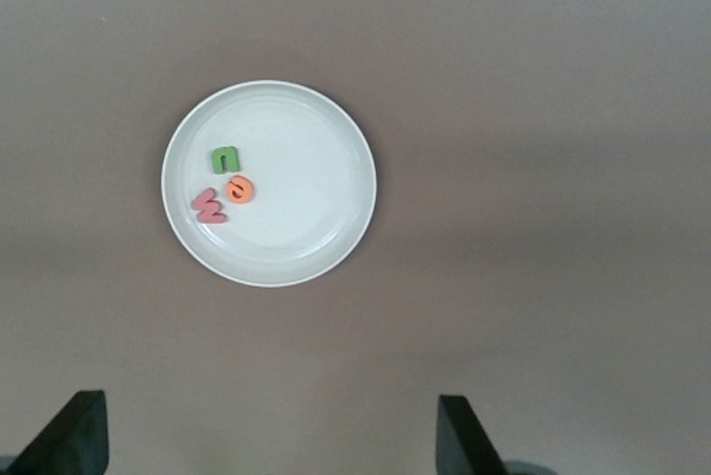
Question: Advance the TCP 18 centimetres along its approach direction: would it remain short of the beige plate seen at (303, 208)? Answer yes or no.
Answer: Yes

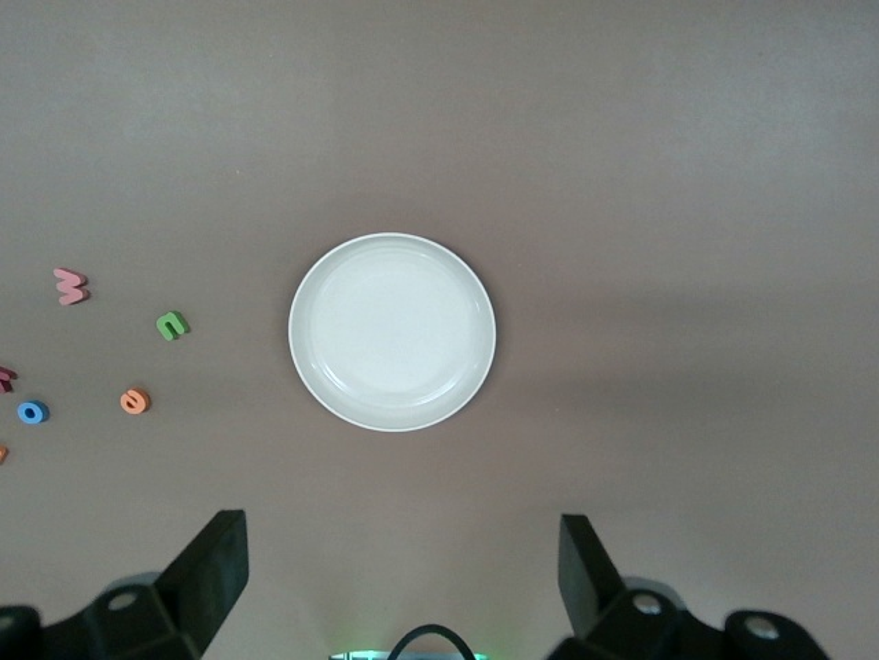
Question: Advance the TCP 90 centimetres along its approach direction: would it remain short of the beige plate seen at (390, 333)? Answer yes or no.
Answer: No

